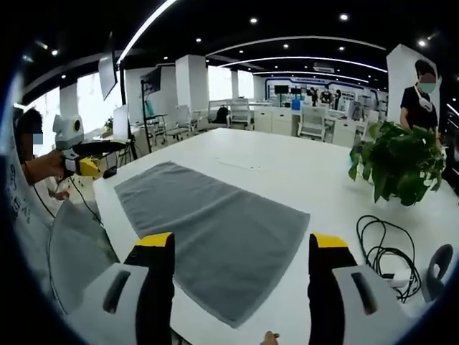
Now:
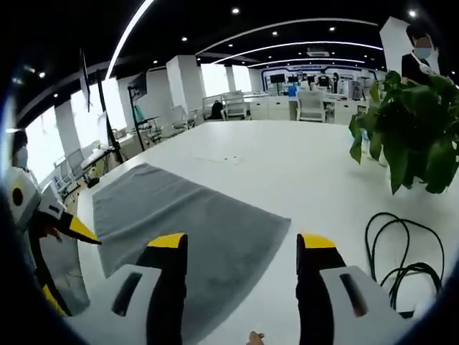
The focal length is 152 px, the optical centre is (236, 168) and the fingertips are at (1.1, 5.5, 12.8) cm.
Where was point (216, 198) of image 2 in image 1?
[255, 198]
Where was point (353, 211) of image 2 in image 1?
[346, 212]
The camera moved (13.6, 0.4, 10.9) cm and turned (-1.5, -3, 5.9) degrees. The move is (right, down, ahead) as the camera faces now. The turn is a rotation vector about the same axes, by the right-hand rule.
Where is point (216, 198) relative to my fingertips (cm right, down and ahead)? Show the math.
Same point in image 1: (255, 198)
Lens distortion: small
With the camera's turn undone = (255, 198) rotated by (1.5, 3, -5.9) degrees = (266, 192)
Parallax in x = 266 - 216 = 50 px
Pixels from centre = 266 - 236 = 30 px
Depth = (focal length * move right - pixels from centre * move ahead) / parallax = (152 * 13.6 - 30 * 10.9) / 50 = (2067.2 - 327) / 50 = 1740.2 / 50 = 34.8 cm
Right of the camera = (x - centre x) * depth / focal length = (216 - 236) * 34.8 / 152 = -4.6 cm
Down from the camera = (y - centre y) * depth / focal length = (198 - 168) * 34.8 / 152 = 6.9 cm
Offset = (right, down, depth) - fingertips = (-4.6, 6.9, 34.8) - (1.1, 5.5, 12.8) = (-5.7, 1.4, 22.0) cm
Between the fingers? no
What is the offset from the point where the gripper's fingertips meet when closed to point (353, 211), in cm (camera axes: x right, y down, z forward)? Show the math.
Same point in image 1: (346, 212)
Lens distortion: too large to triangulate
Depth ~ 23.0 cm
Right of the camera ~ 23.3 cm
Down from the camera ~ 8.7 cm
Offset = (right, down, depth) - fingertips = (23.3, 8.7, 23.0) - (1.1, 5.5, 12.8) = (22.2, 3.2, 10.2) cm
Between the fingers? no
